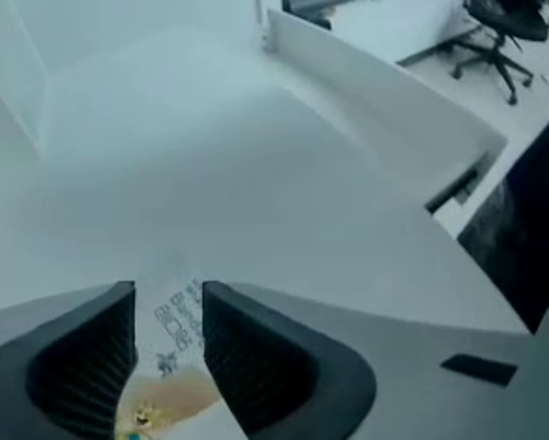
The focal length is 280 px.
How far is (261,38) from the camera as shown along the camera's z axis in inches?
25.20

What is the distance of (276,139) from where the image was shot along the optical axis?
0.33 metres

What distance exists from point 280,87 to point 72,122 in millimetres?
326

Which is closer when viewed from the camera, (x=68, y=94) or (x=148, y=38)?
(x=68, y=94)

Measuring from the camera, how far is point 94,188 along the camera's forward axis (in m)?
0.28

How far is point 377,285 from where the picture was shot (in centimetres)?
24.9

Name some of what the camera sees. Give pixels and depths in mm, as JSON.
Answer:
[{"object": "packet", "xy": [173, 360], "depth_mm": 188}]

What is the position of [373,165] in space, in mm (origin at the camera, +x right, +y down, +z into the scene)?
(108, -54, 315)

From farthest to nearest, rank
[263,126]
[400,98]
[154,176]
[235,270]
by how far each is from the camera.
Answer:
[400,98], [263,126], [154,176], [235,270]

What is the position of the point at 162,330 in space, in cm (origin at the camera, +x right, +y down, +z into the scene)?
(-7.6, 8.4, 19.8)

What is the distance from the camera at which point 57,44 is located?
0.55 metres

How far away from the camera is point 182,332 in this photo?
0.20 meters

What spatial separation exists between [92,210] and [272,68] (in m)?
0.56

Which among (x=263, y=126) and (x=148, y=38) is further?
(x=148, y=38)

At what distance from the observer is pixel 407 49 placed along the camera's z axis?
1.71m

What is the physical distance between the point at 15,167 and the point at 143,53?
35.1 cm

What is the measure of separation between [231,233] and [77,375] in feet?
0.66

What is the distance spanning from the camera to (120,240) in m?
0.25
